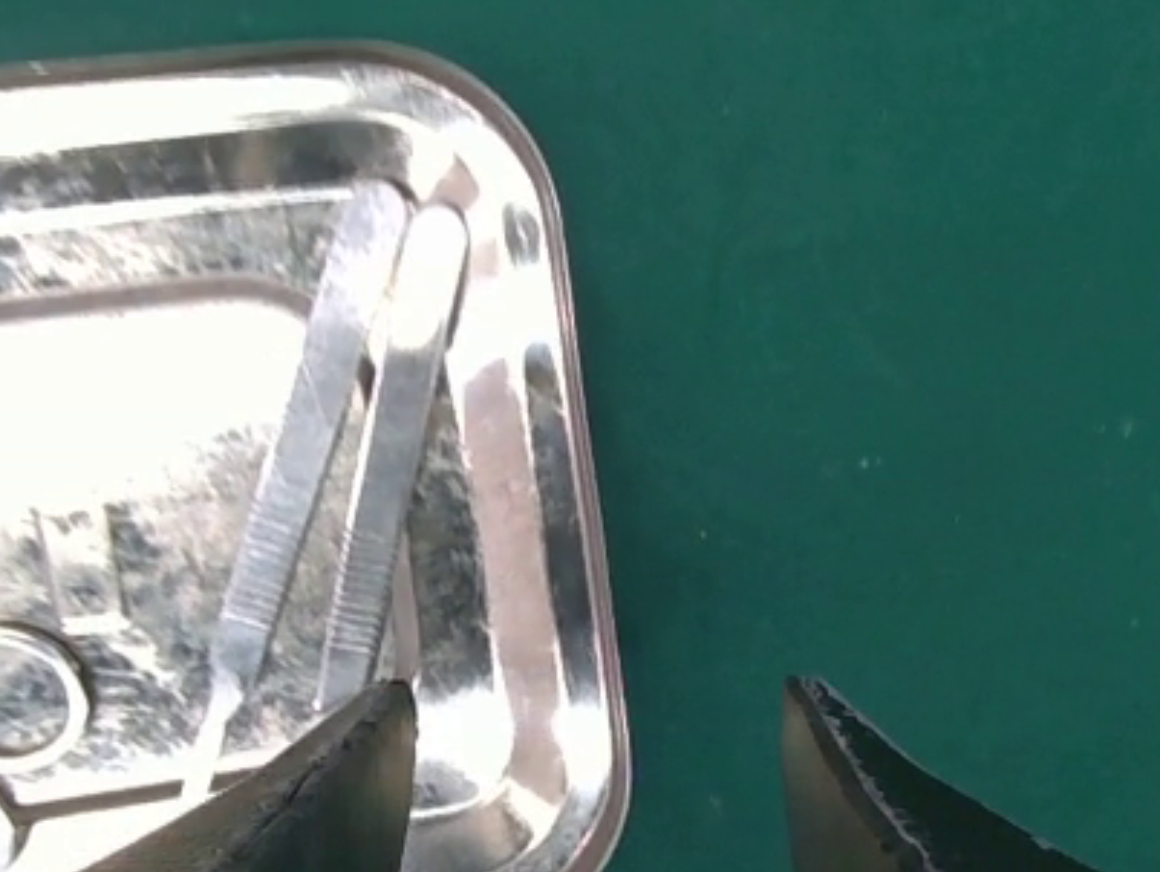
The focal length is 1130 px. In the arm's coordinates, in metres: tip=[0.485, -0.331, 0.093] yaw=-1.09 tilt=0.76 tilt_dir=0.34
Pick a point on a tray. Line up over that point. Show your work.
Tray: at (18, 293)
Where the gripper would land: (568, 609)
Offset right in the picture: about -0.096 m
Offset up in the picture: about 0.058 m
Picture right, in the arm's axes = (cos(yaw), sin(yaw)) = (cos(-1.09), sin(-1.09)) = (0.462, -0.887)
Picture up, in the arm's axes = (-sin(yaw), cos(yaw)) = (0.887, 0.462)
Move = offset right * picture right + offset up * picture up = -0.096 * (0.462, -0.887) + 0.058 * (0.887, 0.462) = (0.007, 0.112) m
Target = tip + move = (0.485, -0.331) + (0.007, 0.112) = (0.492, -0.219) m
Length of the move = sqrt(0.007^2 + 0.112^2) = 0.112 m
Already lined up (within 0.02 m)? 0.112 >= 0.02, so no
